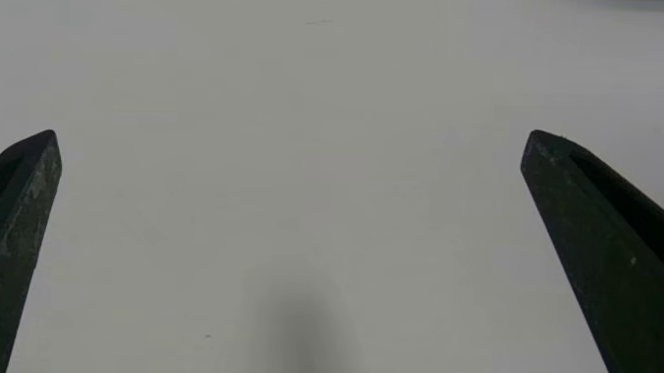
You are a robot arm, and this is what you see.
Q1. Of the spot at (89, 178) and the spot at (176, 336), which lies nearer to the camera?
A. the spot at (176, 336)
B. the spot at (89, 178)
A1. A

Q2. Please tell me the depth of the spot at (93, 22) as seen from the camera.
A. 61.4 centimeters
B. 7.2 centimeters
C. 14.7 centimeters
D. 30.0 centimeters
A2. D

Q3. what depth is the spot at (329, 332) at
A. 42.4 centimeters
B. 19.5 centimeters
A3. B

Q4. what depth is the spot at (661, 352) at
A. 4.6 centimeters
B. 17.4 centimeters
C. 8.9 centimeters
A4. C

Q5. Estimate depth: the spot at (343, 151).
A. 53.2 centimeters
B. 113.6 centimeters
C. 11.7 centimeters
D. 24.9 centimeters
A5. D

Q6. What is the direct line distance between the spot at (93, 22) and the spot at (343, 151)?
A. 3.4 centimeters
B. 14.9 centimeters
C. 9.1 centimeters
D. 5.6 centimeters
A6. B

